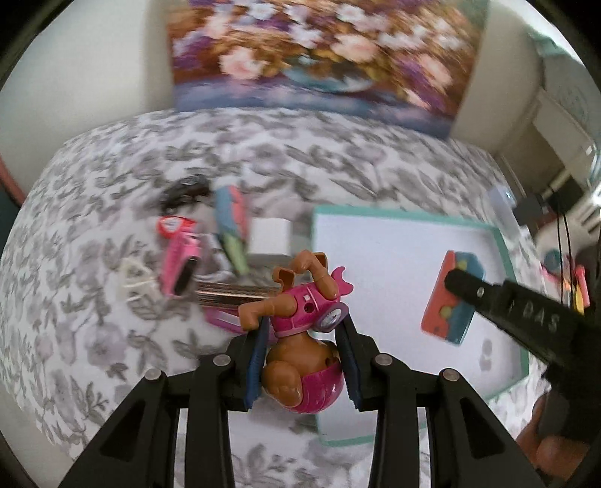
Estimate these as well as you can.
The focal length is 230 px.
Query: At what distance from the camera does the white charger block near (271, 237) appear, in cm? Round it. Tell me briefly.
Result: Estimated at 22 cm.
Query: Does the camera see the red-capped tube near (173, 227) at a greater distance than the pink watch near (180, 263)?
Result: Yes.
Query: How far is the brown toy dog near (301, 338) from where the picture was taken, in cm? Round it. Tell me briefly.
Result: About 10 cm.
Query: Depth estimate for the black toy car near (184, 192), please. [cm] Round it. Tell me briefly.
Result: Roughly 25 cm from the viewpoint.
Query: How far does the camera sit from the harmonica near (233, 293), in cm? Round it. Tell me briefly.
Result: Depth: 20 cm.
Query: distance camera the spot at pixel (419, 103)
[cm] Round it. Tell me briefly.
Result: Depth: 33 cm.
